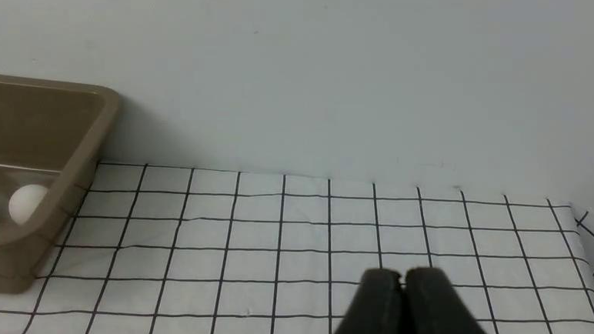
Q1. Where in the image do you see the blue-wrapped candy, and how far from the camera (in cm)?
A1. not in view

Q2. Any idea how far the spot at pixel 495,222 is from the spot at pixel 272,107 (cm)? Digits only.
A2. 26.0

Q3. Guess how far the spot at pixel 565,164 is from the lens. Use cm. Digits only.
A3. 71.9

